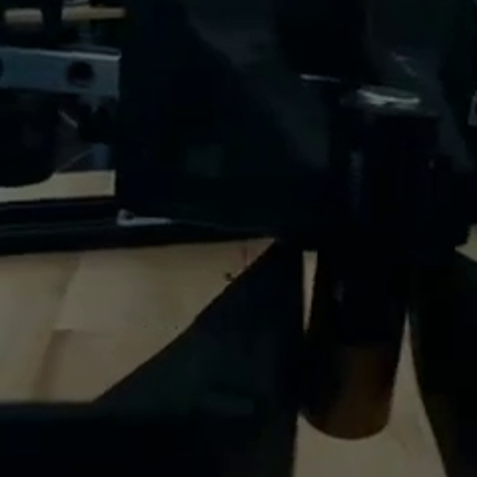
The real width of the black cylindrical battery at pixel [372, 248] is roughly 0.013 m.
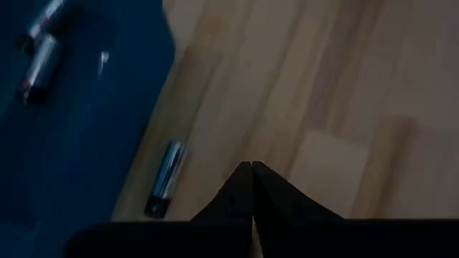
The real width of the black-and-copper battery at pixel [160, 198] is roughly 0.013 m.
